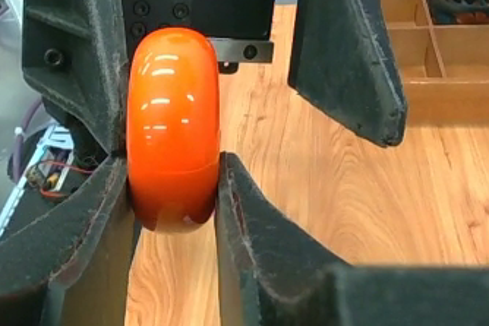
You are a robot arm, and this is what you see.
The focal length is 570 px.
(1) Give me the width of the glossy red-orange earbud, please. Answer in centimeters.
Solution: 1.9
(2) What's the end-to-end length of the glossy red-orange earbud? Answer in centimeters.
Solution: 4.4
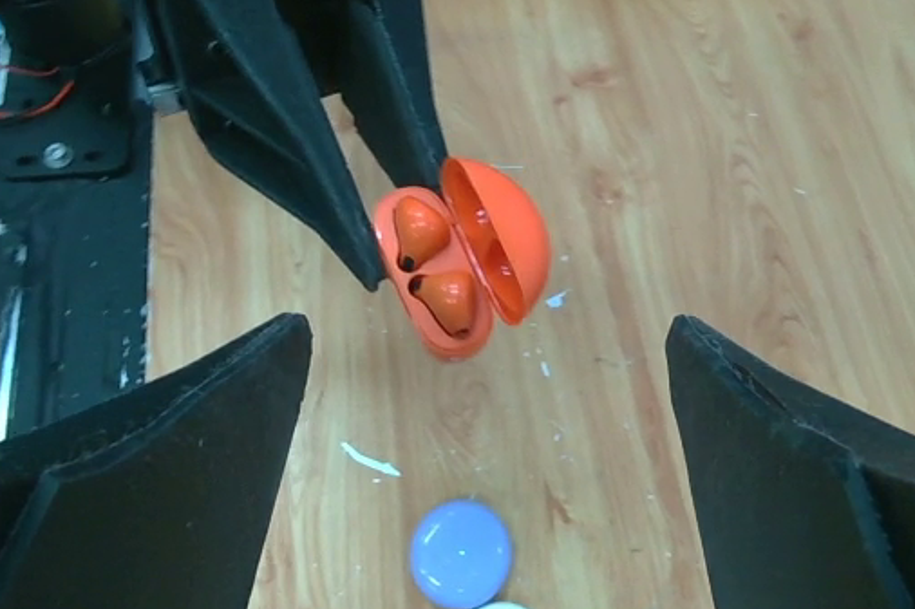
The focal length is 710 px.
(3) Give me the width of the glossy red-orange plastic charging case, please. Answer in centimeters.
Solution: 4.2
